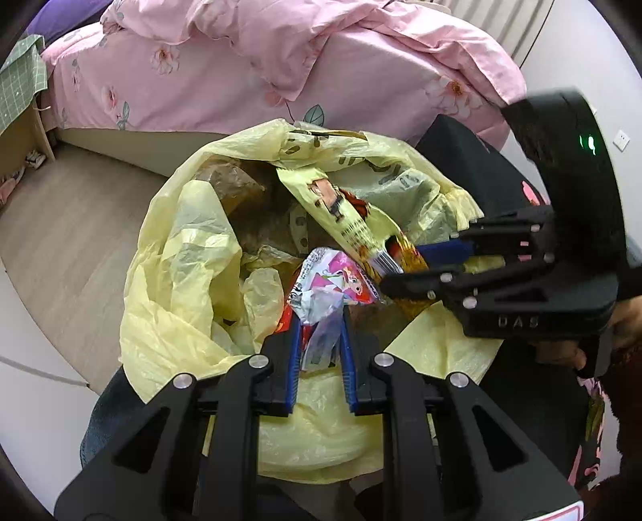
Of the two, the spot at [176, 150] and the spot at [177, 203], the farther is the spot at [176, 150].
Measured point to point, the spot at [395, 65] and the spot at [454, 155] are 20 centimeters apart.
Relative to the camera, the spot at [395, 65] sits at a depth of 30 centimeters.
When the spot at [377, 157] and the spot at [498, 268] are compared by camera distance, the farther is the spot at [377, 157].
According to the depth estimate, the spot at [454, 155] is 25 centimeters from the camera.
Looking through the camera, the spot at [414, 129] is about 38 centimeters away.
